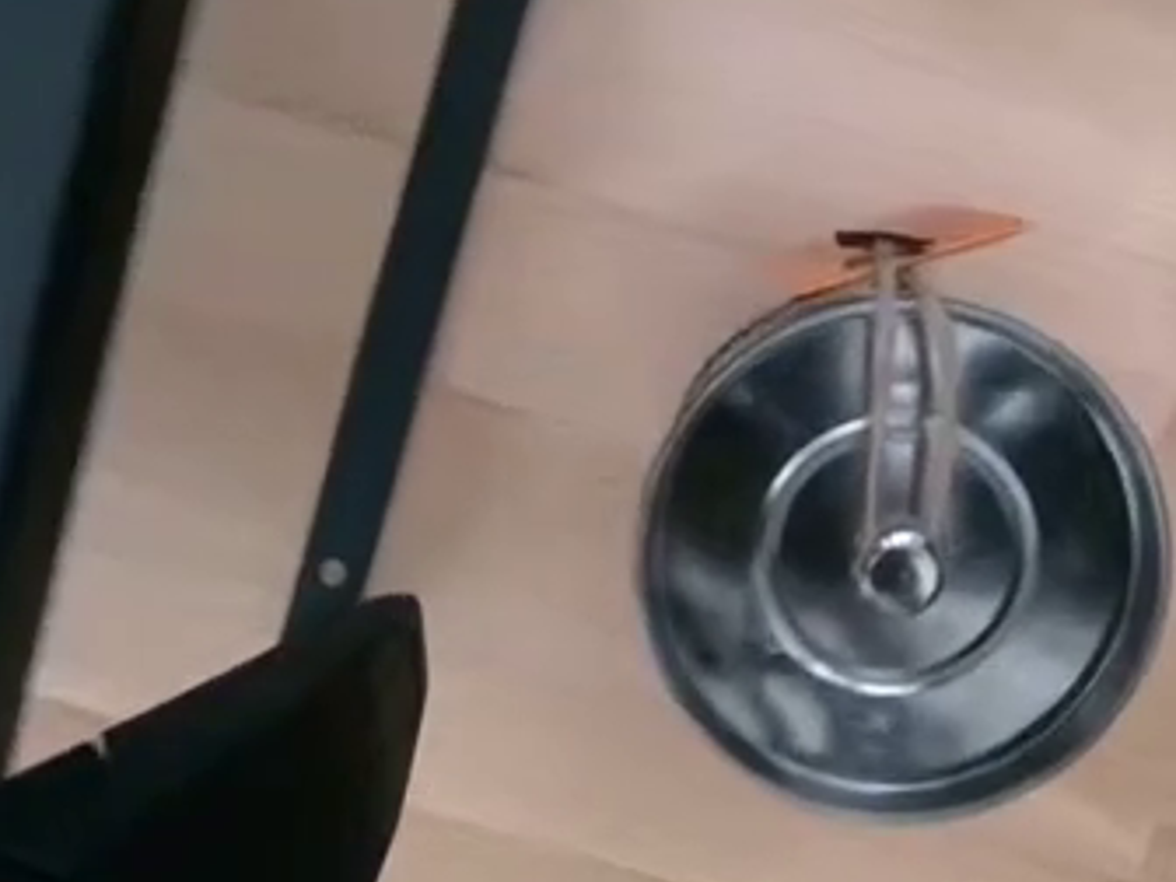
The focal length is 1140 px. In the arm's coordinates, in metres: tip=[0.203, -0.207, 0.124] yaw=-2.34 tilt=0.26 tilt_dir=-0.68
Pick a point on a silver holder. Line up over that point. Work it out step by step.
Silver holder: pixel (904, 565)
Spot straight below the gripper: (821, 553)
Offset right in the image ≈ 0.012 m
Offset up in the image ≈ -0.001 m
Image right, in the arm's axes = (cos(yaw), sin(yaw)) = (cos(-2.34), sin(-2.34)) = (-0.696, -0.718)
Image up, in the arm's axes = (-sin(yaw), cos(yaw)) = (0.718, -0.696)
Move = offset right × image right + offset up × image up = 0.012 × (-0.696, -0.718) + (-0.001) × (0.718, -0.696) = (-0.009, -0.008) m
Goal = tip + move = (0.203, -0.207) + (-0.009, -0.008) = (0.194, -0.215) m
Length of the move = √((-0.009)² + (-0.008)²) = 0.012 m
Lined up before the move (within 0.02 m)? 0.012 < 0.02, so yes
